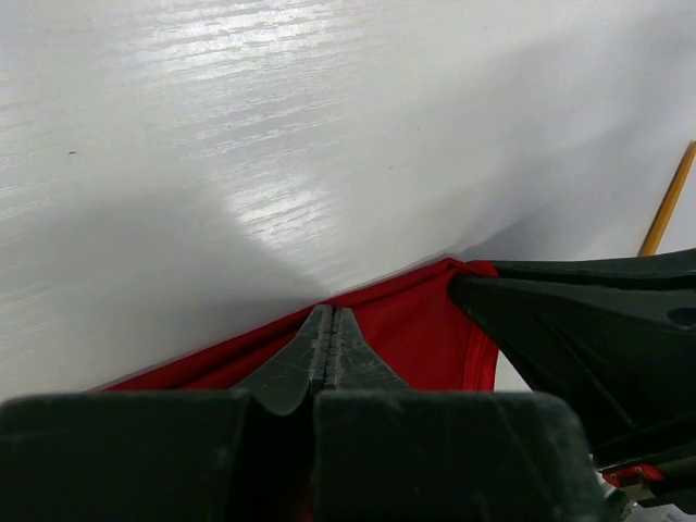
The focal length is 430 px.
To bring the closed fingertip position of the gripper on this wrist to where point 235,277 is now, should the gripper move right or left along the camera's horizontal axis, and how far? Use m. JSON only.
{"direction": "left", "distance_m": 0.029}

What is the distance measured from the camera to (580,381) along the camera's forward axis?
0.491 feet

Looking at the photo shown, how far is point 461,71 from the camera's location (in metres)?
0.14

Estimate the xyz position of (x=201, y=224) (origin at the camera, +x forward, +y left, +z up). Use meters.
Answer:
(0.117, 0.041, 0.012)

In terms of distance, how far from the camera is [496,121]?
0.16 m

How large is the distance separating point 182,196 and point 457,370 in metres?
0.15

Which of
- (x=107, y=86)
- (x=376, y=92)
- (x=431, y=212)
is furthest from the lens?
(x=431, y=212)

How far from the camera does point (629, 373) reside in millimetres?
136

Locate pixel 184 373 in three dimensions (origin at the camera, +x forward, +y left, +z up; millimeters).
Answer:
(129, 51, -32)

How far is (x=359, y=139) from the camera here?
133 mm

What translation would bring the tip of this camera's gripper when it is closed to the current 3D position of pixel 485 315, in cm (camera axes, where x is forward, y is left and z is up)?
(1.7, -5.9, -0.3)

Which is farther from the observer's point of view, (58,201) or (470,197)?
(470,197)

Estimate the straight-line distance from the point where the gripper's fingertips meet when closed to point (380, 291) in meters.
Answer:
0.02

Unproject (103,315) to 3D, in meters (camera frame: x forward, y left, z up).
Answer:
(0.113, 0.066, -0.013)

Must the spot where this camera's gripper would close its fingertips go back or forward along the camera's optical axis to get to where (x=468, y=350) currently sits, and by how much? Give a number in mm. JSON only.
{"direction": "forward", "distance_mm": 52}

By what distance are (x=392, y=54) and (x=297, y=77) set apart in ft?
0.10

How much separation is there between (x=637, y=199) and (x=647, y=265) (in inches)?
4.91

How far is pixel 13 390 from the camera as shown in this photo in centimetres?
10.8

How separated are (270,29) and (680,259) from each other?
0.15 meters

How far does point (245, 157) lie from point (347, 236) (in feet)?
0.15

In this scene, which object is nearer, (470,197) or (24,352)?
(24,352)

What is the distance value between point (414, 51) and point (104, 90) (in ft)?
0.29

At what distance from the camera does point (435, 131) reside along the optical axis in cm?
14.7

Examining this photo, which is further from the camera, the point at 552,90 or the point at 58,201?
the point at 552,90

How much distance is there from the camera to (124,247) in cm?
10.9

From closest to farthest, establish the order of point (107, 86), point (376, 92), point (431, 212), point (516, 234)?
point (107, 86) → point (376, 92) → point (431, 212) → point (516, 234)

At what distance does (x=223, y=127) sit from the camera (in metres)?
0.11
